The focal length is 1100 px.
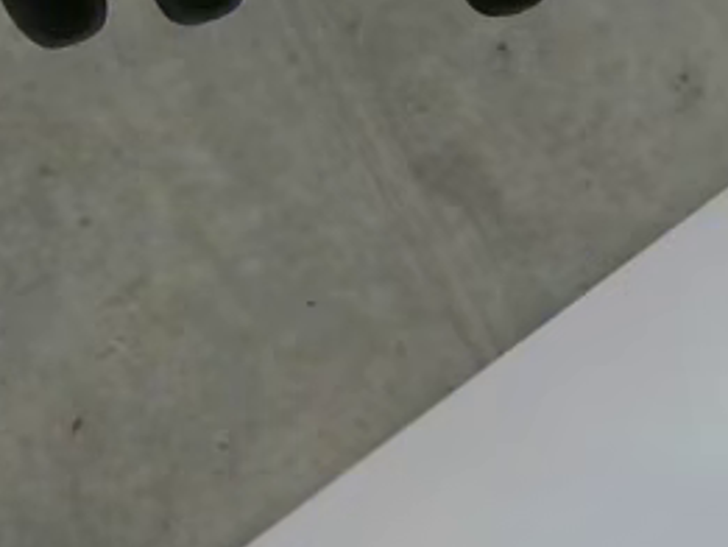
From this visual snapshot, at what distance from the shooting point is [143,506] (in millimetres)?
555

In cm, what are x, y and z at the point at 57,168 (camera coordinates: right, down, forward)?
(-14.4, -5.0, 53.9)

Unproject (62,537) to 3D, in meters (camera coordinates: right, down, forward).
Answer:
(-0.141, 0.125, 0.541)

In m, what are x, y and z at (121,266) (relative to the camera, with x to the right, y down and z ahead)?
(-0.116, -0.004, 0.550)

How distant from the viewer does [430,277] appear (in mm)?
616

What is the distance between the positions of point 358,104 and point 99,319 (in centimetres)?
17.6

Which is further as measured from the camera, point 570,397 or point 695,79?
point 695,79

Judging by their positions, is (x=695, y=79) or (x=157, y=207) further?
(x=695, y=79)

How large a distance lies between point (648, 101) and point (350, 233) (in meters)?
0.22

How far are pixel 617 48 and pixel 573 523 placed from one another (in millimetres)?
337

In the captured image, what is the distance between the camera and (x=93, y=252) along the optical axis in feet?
1.79

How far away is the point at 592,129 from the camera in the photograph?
659 millimetres

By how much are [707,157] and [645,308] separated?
0.16 metres

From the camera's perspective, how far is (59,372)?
1.772 ft

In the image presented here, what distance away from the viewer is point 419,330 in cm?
61.3

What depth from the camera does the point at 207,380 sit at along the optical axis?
0.57 metres

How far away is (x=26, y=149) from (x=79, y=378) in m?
0.11

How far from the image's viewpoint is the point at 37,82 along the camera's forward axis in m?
0.54

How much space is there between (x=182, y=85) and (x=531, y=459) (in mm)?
253

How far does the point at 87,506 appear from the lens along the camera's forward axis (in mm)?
545
